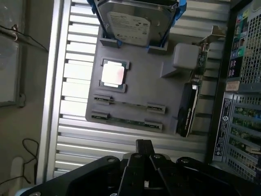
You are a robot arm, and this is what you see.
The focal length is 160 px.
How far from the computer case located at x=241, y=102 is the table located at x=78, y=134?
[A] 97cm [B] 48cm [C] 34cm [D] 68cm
[C]
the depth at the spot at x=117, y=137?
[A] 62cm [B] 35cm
[B]
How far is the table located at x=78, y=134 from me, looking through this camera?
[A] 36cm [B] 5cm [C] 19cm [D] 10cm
[A]
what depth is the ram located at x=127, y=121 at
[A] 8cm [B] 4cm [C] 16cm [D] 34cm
[D]
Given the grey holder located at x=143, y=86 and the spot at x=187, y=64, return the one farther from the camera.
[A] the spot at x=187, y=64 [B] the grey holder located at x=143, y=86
[B]
